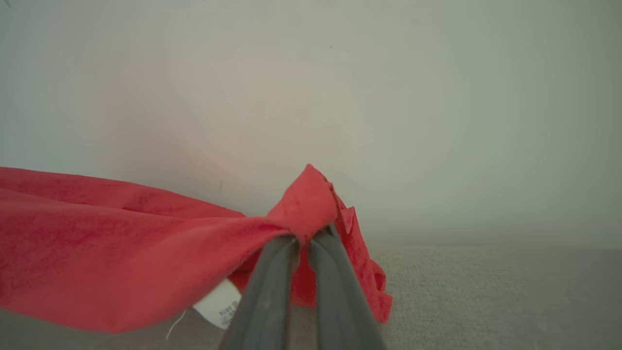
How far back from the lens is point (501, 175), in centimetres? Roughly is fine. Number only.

27

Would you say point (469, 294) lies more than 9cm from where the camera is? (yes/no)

Yes.

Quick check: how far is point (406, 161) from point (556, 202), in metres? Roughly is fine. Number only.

0.20

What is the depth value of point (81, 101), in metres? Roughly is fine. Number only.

0.28

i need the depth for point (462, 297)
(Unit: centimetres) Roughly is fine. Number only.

17

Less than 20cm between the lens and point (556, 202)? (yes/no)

No.

